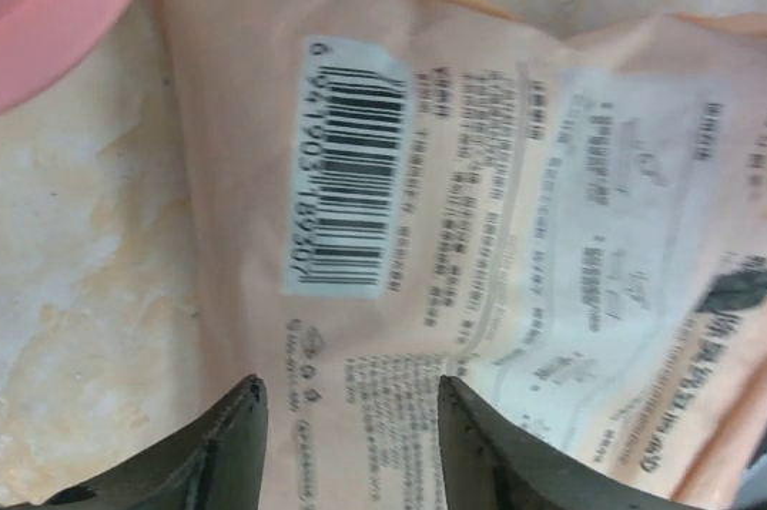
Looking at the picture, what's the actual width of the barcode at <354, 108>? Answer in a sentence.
Edge to edge, the barcode at <354, 108> spans 2.8 centimetres.

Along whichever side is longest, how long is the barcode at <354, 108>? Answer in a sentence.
The estimated length of the barcode at <354, 108> is 6.1 centimetres.

